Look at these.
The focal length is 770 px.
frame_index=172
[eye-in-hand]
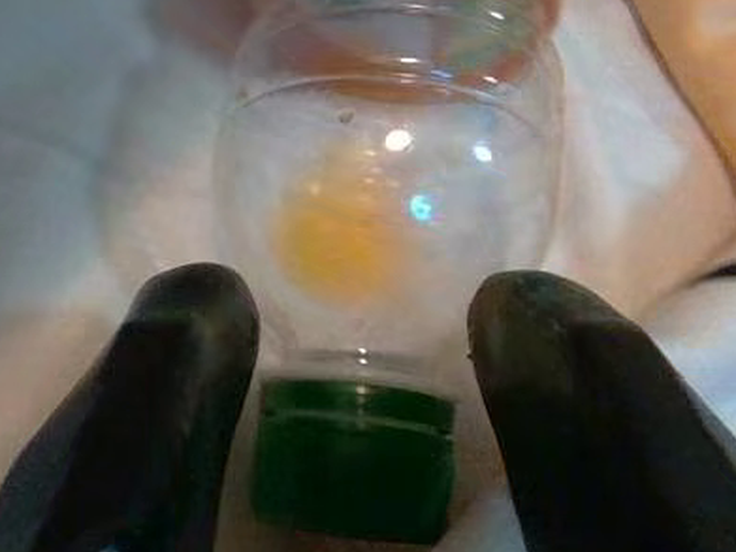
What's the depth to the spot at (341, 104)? 11.2 cm
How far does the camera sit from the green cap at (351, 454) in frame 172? 10.8 cm
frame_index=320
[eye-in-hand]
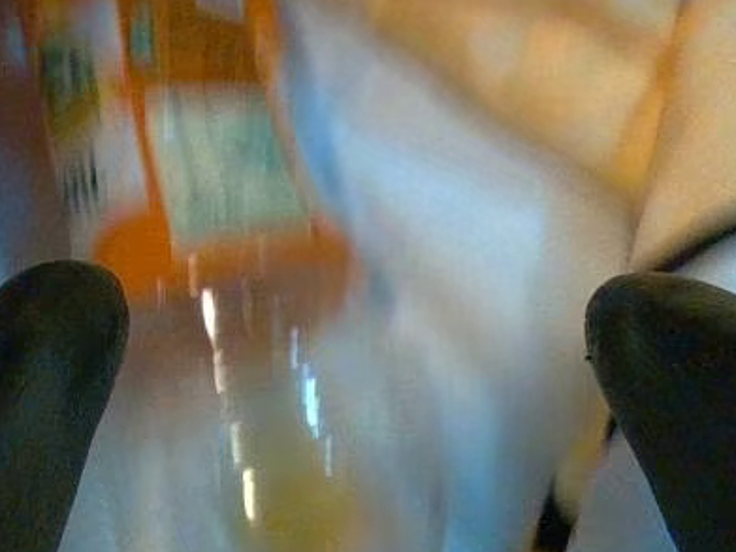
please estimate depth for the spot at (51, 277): 8.9 cm
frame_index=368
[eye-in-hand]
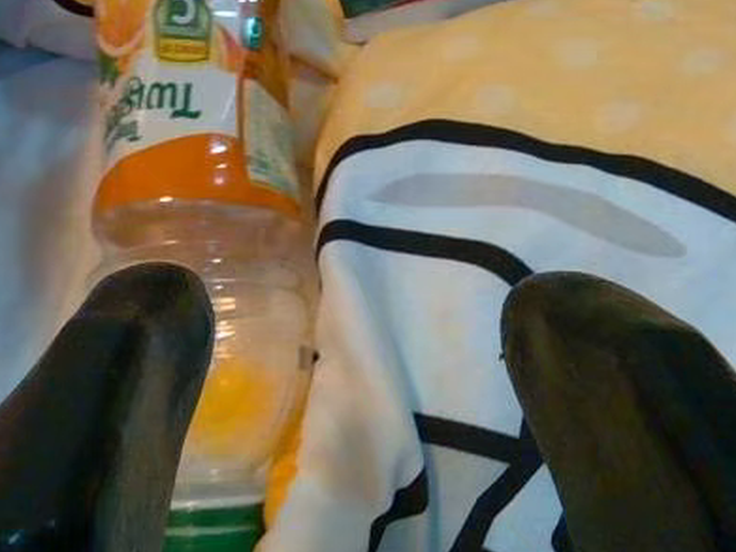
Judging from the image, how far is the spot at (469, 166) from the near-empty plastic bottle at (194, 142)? 6.9 cm
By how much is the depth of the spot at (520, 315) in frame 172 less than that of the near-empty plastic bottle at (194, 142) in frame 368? 8.2 cm
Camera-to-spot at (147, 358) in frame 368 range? 7.6 cm
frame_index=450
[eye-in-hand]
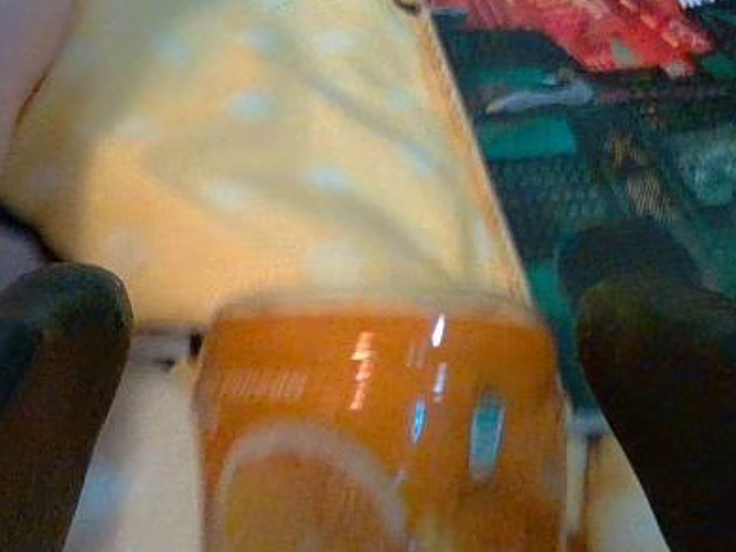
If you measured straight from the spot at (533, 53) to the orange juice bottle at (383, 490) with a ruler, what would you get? 15.2 cm
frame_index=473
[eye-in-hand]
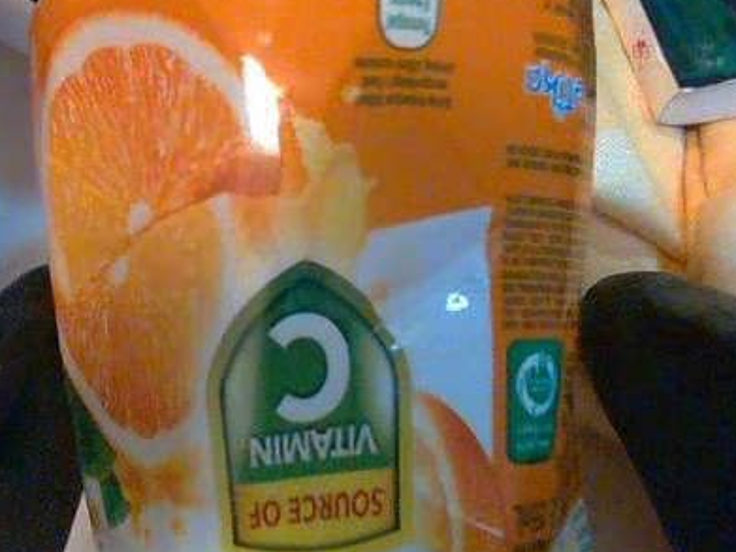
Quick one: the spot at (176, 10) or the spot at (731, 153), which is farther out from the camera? the spot at (731, 153)
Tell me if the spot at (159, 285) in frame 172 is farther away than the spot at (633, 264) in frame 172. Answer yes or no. no
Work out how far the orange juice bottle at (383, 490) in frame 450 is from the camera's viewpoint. 9.8 cm
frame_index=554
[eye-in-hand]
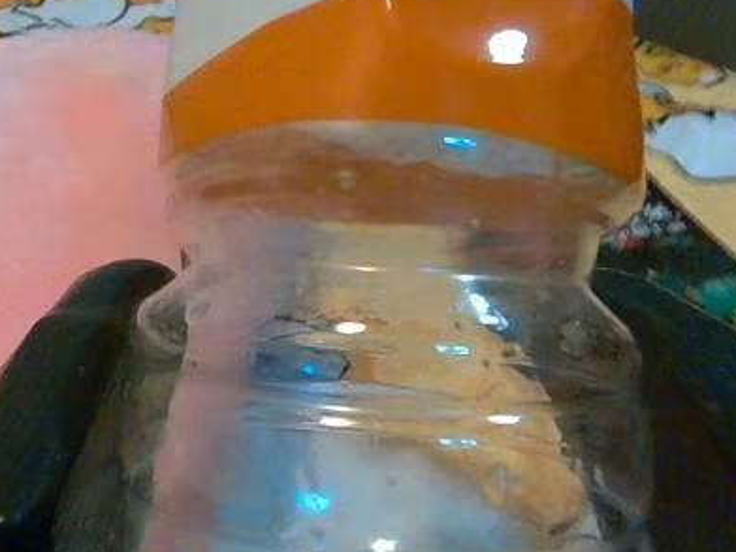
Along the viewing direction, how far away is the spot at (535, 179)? 7.1 cm
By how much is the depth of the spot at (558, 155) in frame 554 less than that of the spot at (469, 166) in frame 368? 12.3 cm
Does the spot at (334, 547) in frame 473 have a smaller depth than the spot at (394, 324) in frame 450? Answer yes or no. yes
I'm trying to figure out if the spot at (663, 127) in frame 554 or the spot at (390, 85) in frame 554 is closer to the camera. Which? the spot at (390, 85) in frame 554
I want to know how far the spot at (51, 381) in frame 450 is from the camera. 7.6 cm
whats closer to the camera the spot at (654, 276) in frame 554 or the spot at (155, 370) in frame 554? the spot at (155, 370) in frame 554
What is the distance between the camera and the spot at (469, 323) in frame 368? 17.9 cm
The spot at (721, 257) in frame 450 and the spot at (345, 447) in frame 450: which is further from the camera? the spot at (721, 257) in frame 450
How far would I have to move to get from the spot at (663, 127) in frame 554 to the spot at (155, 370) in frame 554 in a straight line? 65.5 cm
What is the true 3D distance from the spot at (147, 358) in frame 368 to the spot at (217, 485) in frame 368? 9.9 cm
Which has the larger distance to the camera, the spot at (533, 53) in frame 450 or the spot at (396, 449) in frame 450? the spot at (533, 53) in frame 450
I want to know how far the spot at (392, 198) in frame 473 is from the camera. 6.5 cm
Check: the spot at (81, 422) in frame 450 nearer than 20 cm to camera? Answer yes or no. yes
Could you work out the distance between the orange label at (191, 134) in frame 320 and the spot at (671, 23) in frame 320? 9.5 cm
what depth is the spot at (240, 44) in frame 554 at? 7.2 cm
